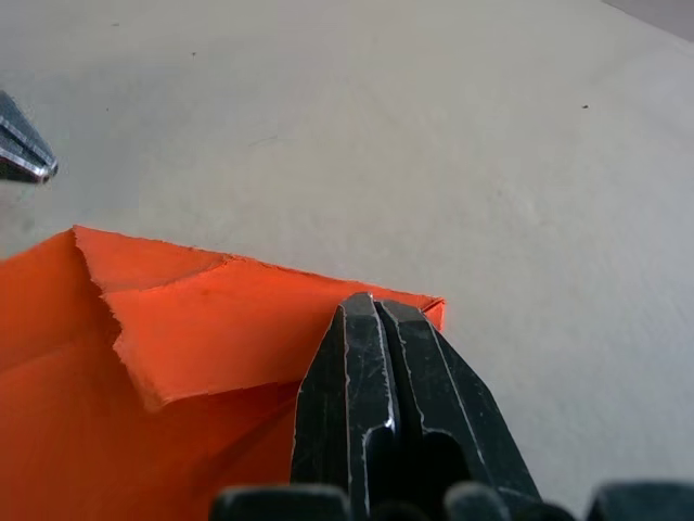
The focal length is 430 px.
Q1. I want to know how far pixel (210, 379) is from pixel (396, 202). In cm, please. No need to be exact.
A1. 8

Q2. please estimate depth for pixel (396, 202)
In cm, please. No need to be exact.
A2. 13

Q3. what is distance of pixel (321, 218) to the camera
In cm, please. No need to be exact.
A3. 13

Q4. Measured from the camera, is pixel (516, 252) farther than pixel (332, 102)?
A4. No

